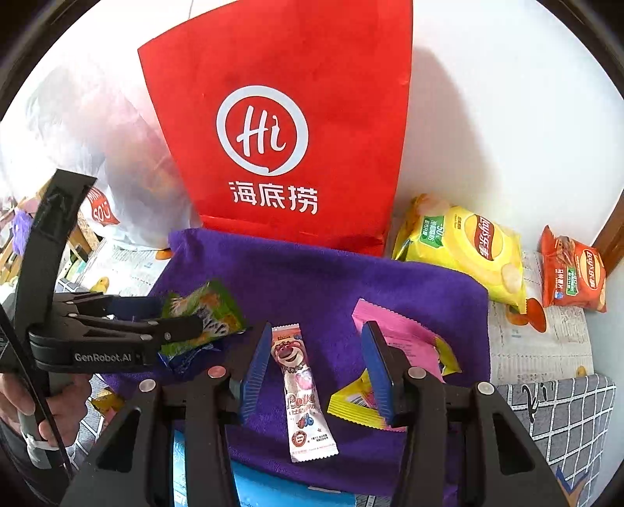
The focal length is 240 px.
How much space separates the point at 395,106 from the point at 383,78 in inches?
0.80

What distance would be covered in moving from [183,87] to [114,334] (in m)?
0.20

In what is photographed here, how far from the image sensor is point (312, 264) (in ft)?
0.82

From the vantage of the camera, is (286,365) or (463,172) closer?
(286,365)

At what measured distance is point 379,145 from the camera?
152 millimetres

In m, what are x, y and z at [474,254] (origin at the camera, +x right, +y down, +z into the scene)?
(0.176, -0.012, 0.229)

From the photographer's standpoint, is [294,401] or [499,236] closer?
[294,401]

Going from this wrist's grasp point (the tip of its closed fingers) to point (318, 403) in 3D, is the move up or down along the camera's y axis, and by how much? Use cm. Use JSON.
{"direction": "down", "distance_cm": 6.9}

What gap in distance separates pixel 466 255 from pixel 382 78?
0.20 m

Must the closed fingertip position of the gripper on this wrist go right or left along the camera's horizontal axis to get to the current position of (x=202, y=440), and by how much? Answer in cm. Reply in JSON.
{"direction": "left", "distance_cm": 3.1}

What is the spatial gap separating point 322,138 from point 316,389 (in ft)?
0.63

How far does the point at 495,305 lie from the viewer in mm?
230

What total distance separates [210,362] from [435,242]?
258mm

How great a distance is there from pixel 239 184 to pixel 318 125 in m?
0.10

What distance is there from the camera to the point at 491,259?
22.5cm

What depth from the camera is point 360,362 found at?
0.659 feet

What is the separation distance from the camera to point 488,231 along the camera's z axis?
241mm

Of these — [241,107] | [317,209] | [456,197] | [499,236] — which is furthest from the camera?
[456,197]

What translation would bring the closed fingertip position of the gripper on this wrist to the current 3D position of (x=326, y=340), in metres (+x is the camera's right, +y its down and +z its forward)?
(0.008, 0.033, 0.087)

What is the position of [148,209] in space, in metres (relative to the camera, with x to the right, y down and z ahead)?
(-0.212, -0.070, 0.245)

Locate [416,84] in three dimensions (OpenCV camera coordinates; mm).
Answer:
(107, -195, 188)

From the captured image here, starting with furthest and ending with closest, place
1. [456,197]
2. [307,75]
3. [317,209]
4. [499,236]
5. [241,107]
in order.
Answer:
[456,197]
[499,236]
[317,209]
[241,107]
[307,75]

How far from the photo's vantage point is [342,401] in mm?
149

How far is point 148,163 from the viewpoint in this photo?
0.723 ft

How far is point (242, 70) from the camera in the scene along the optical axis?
12.6 cm

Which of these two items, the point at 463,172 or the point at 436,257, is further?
the point at 463,172

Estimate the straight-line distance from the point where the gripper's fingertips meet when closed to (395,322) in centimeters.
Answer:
6.5
